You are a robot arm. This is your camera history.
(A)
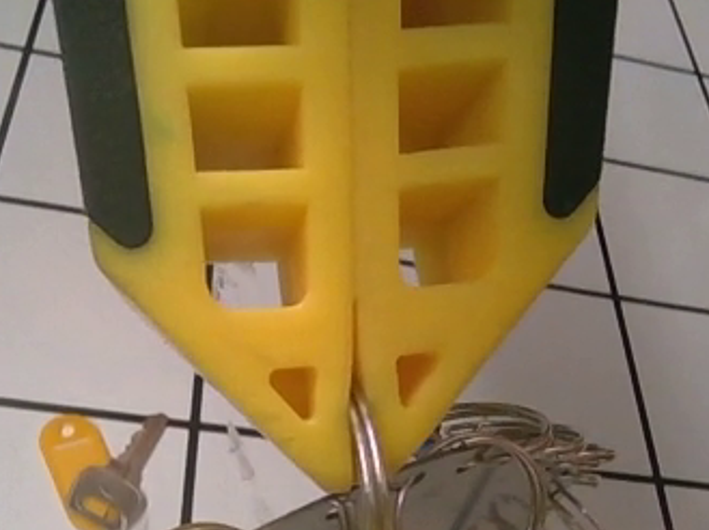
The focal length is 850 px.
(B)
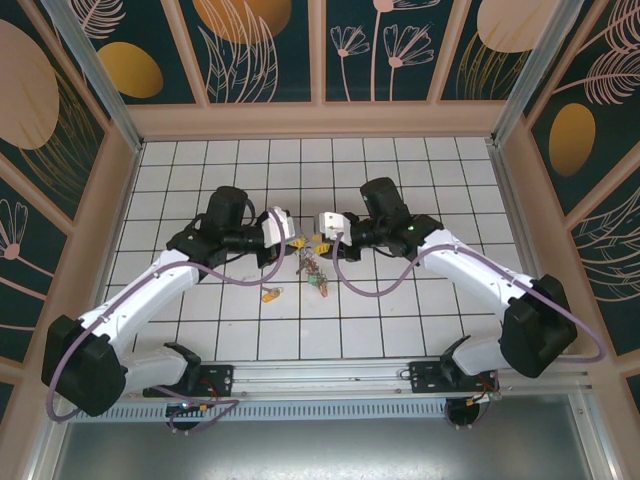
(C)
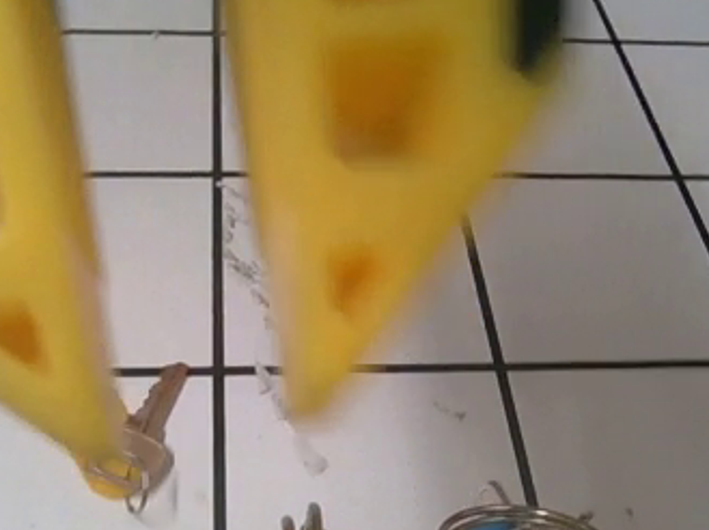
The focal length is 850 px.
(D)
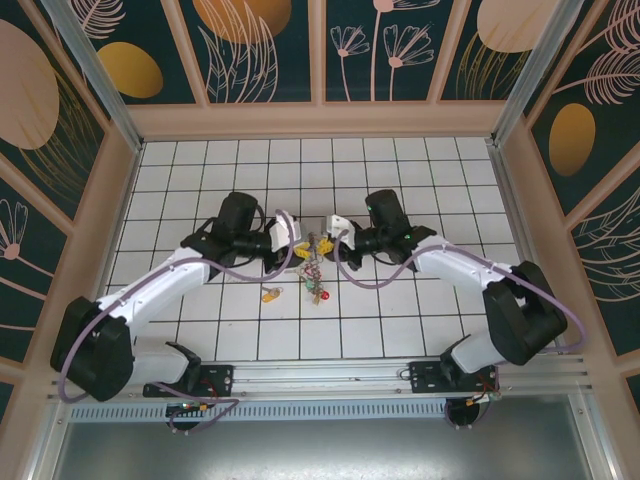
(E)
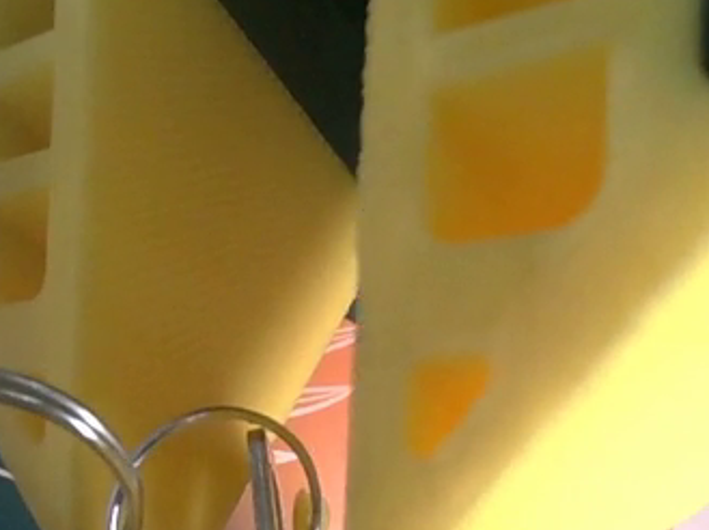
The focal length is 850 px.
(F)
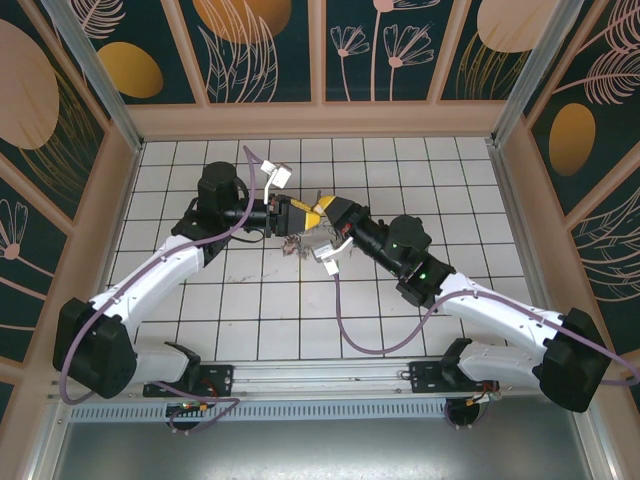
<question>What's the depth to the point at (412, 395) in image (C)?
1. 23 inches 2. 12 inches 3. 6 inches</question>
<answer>2.</answer>
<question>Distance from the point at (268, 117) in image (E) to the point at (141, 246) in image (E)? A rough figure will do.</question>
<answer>1 inch</answer>
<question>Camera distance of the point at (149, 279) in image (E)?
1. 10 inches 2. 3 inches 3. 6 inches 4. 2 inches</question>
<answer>2.</answer>
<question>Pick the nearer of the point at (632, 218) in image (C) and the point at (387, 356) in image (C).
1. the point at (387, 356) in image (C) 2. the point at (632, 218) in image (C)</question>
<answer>1.</answer>
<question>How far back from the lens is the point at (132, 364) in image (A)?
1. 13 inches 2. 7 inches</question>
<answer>1.</answer>
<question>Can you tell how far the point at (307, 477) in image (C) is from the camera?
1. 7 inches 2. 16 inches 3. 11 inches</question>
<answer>3.</answer>
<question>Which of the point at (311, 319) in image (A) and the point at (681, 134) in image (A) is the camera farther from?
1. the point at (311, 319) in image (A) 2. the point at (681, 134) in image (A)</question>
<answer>2.</answer>
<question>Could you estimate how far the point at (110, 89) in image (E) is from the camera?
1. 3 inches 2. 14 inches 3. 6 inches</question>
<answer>1.</answer>
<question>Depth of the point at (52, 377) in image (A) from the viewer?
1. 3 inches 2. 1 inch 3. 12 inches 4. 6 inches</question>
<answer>3.</answer>
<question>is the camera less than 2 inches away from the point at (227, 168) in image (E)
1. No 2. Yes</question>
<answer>1.</answer>
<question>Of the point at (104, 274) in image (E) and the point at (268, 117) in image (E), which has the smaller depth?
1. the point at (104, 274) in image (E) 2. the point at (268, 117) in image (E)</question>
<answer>1.</answer>
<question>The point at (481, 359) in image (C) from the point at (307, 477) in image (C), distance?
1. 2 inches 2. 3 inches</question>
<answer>2.</answer>
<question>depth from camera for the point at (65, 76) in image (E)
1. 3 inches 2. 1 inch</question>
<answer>1.</answer>
